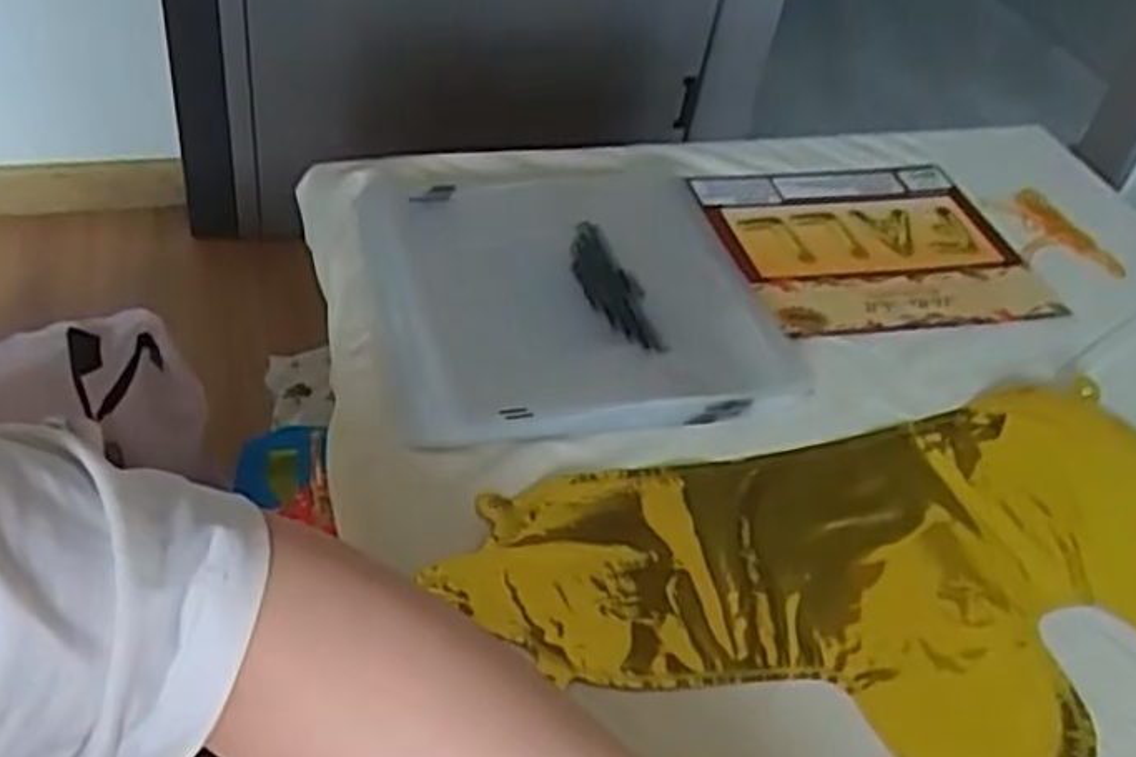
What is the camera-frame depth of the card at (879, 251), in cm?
68.5
